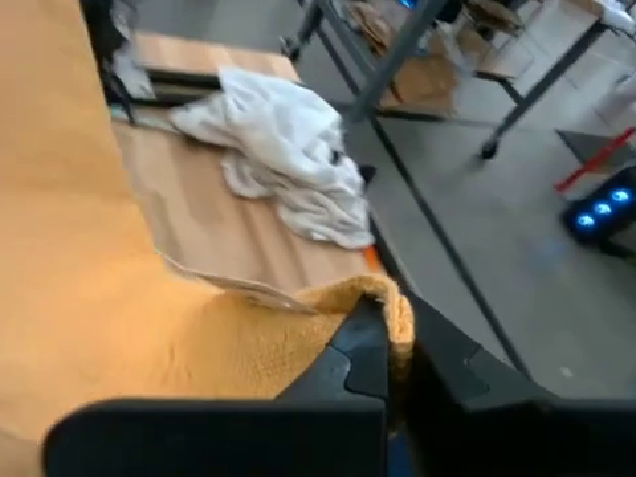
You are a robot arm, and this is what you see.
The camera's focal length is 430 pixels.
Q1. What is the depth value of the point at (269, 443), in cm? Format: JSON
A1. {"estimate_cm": 3.5}

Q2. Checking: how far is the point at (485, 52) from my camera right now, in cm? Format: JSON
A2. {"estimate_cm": 233.0}

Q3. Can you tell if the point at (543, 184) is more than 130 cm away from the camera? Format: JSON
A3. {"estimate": true}

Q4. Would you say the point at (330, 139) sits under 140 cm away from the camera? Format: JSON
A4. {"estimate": true}

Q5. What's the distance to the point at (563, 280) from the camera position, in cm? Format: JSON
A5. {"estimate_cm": 222.2}

